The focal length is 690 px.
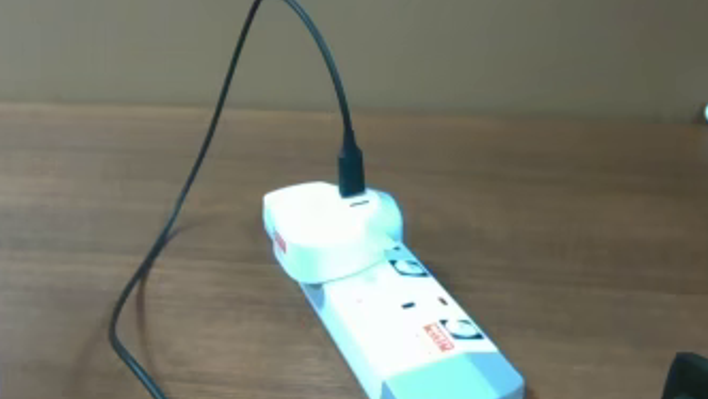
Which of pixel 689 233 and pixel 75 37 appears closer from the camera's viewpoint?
pixel 689 233

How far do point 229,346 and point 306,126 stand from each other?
0.909ft

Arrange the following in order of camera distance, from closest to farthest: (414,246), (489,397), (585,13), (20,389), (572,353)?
(489,397), (20,389), (572,353), (414,246), (585,13)

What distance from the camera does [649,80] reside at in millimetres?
631

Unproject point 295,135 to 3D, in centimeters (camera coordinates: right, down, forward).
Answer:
(-5.1, -5.6, 59.3)

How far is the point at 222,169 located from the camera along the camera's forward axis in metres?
0.54

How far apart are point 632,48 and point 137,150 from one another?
0.44 metres

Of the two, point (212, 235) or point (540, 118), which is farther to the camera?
point (540, 118)

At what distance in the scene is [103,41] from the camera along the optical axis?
24.34 inches

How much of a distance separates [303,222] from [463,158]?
0.742ft

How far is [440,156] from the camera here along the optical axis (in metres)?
0.57

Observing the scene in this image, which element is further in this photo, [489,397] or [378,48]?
[378,48]

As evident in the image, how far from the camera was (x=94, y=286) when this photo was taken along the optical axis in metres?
0.41

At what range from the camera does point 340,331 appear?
0.37 m

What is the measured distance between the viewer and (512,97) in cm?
64.2

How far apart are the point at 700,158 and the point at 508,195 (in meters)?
0.18

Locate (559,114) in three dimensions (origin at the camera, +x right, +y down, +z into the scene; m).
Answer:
(0.191, -0.080, 0.647)

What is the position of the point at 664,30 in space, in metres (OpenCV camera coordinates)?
(0.273, -0.149, 0.606)

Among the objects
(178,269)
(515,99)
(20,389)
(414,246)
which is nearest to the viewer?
(20,389)

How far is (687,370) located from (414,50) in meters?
0.55

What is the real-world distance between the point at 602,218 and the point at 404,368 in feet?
0.76

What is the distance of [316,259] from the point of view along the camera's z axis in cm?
37.0

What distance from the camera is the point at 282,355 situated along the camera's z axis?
0.37 m
